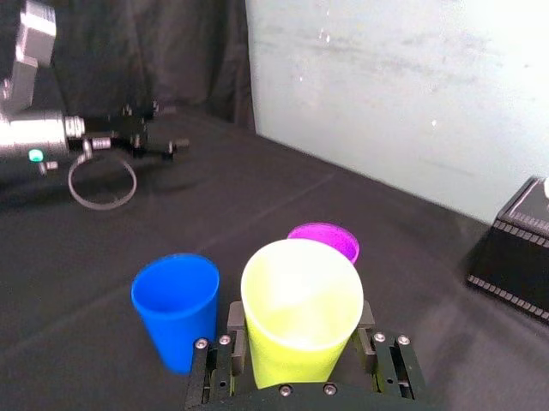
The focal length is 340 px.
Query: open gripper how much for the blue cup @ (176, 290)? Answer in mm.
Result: Approx. 56 millimeters.
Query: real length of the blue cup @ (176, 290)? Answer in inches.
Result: Approx. 3.8 inches.
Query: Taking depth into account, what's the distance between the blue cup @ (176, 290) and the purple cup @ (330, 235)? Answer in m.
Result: Approx. 0.150 meters.
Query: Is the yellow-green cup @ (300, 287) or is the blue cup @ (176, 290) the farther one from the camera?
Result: The blue cup.
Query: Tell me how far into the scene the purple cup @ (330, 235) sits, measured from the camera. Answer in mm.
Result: Approx. 327 millimeters.
